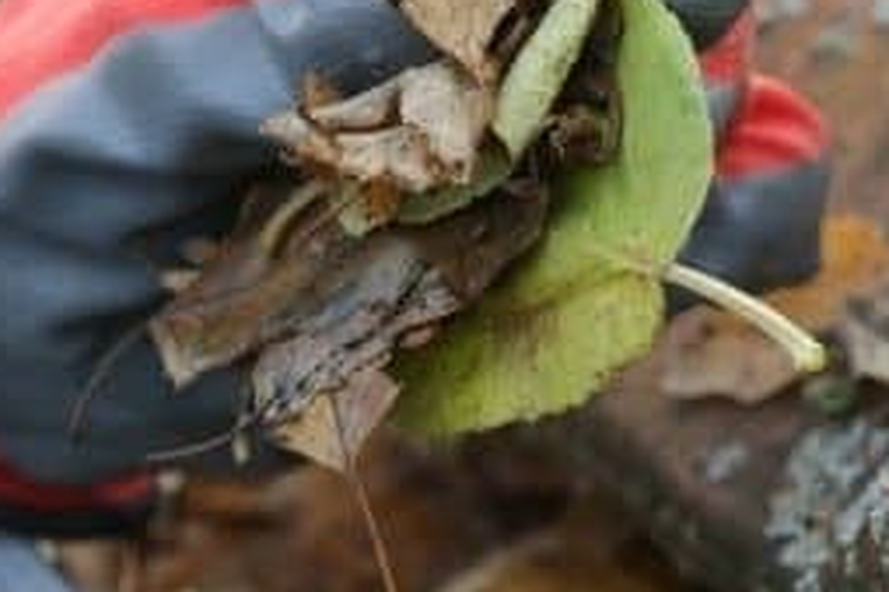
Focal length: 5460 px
The dry brown leaf at [334, 299] appears at a camera distance of 81.9 centimeters.
The longest visible dimension of the dry brown leaf at [334, 299] is 6.1 centimeters.
